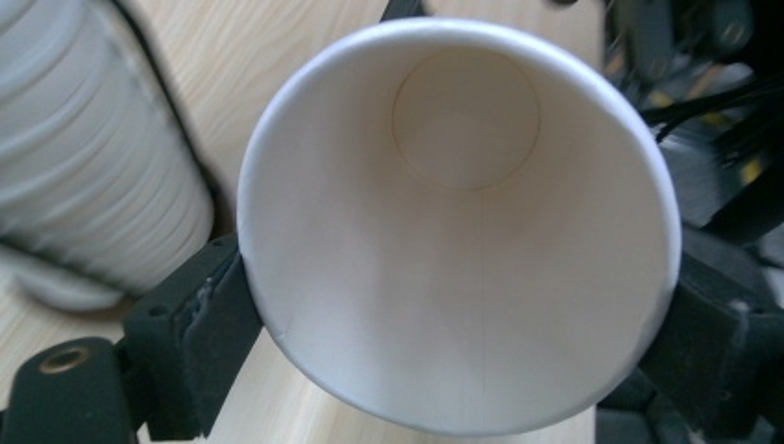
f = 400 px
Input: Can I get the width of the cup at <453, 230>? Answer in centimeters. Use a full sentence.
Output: The cup at <453, 230> measures 7.8 cm across.
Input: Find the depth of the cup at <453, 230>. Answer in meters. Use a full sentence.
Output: Looking through the camera, the cup at <453, 230> is about 0.138 m away.
